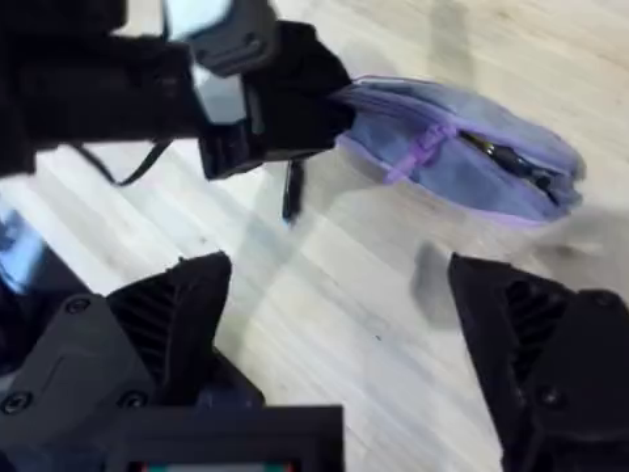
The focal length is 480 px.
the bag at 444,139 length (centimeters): 17.0
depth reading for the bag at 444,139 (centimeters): 34.3
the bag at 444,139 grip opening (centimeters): 7.9
